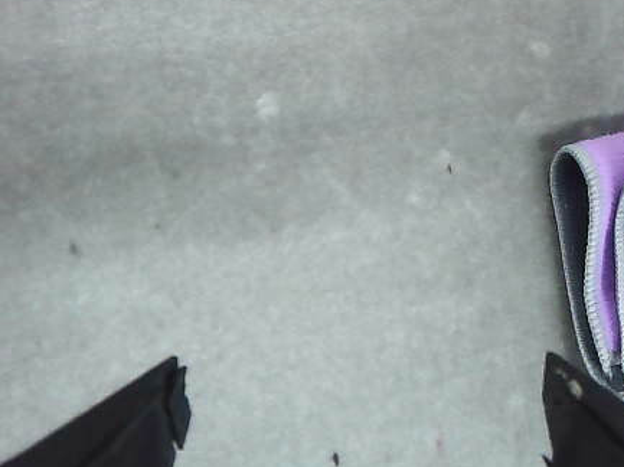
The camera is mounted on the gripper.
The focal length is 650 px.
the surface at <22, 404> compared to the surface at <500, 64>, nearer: surface at <22, 404>
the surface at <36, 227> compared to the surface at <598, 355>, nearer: surface at <36, 227>
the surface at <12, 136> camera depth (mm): 234
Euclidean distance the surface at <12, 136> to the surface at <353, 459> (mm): 172
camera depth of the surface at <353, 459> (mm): 259
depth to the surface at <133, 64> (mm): 245
